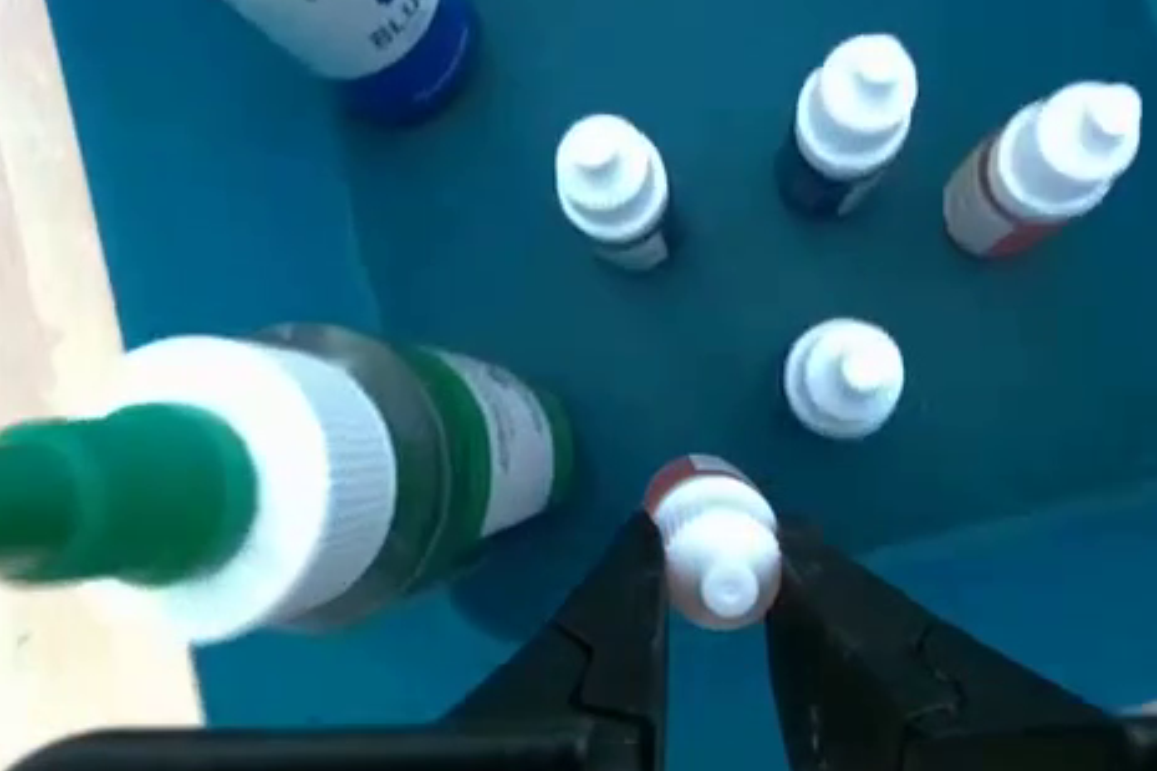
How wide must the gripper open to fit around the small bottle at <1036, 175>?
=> 1.9 centimeters
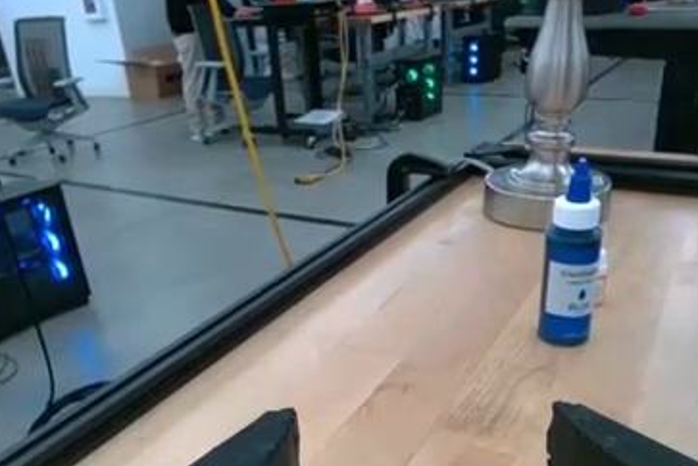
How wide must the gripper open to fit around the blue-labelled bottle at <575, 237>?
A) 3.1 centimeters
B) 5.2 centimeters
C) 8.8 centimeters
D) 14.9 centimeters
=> A
